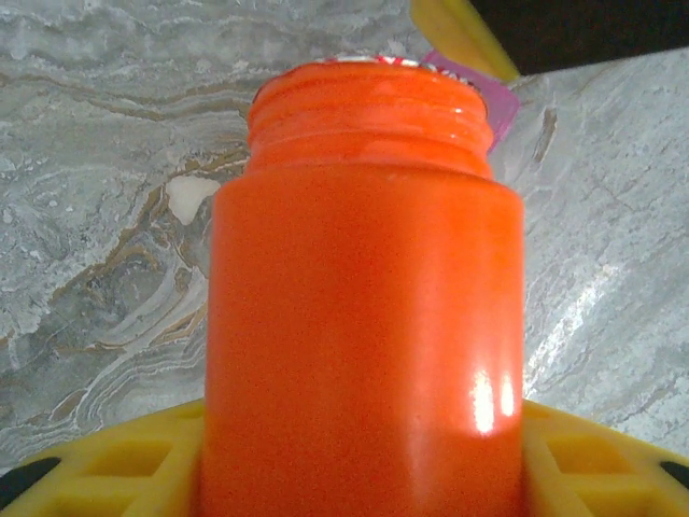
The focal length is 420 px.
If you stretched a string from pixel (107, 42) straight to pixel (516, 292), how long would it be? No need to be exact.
Roughly 19 cm.
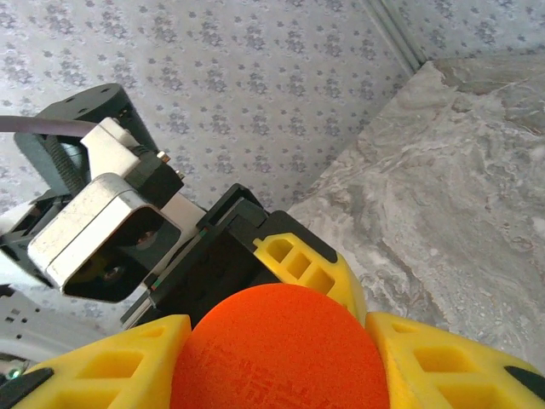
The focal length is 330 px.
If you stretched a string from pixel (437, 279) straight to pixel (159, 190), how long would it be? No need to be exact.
Roughly 37 cm.
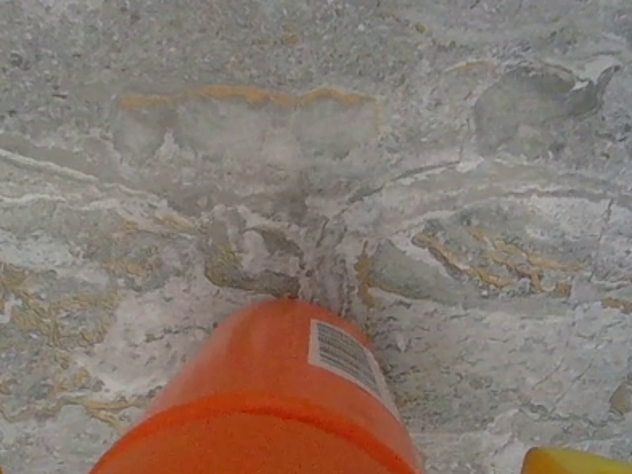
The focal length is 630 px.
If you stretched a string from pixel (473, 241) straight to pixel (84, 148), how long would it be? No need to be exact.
Roughly 11 cm.
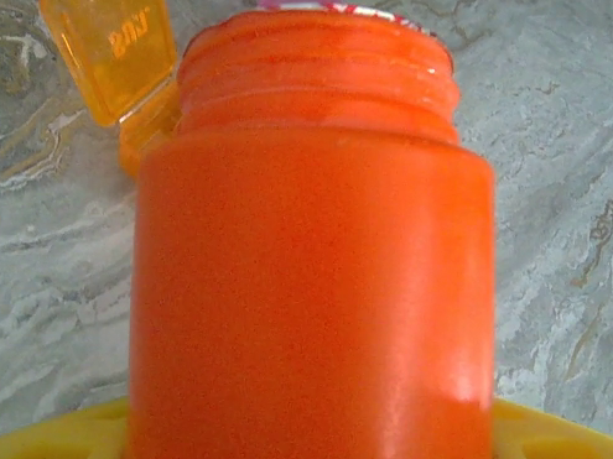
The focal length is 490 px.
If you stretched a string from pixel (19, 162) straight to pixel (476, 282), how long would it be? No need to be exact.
Roughly 12 cm.
